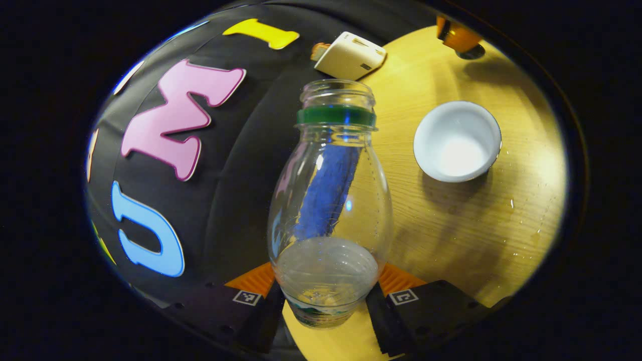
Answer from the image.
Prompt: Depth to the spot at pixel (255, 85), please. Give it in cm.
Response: 34.9 cm.

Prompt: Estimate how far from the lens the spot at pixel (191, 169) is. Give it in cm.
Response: 29.5 cm.

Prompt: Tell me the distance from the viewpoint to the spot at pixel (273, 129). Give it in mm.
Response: 409 mm.

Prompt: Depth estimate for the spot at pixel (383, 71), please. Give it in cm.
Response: 33.5 cm.

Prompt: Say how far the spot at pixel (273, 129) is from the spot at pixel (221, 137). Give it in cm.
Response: 14.4 cm.

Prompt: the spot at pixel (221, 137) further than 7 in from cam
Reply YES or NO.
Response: YES.

